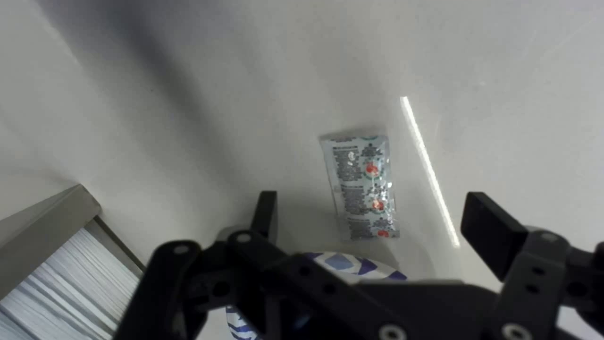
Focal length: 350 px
(1) Say the depth of the patterned bowl. Give it in centimeters. Answer "none" if you can't see it.
Solution: Roughly 19.8 centimetres.
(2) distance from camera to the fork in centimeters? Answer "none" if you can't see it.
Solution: none
(3) how far away is the spot at pixel x=43, y=286 from the camera in this shot
Give it in centimeters.
Solution: Roughly 22.1 centimetres.
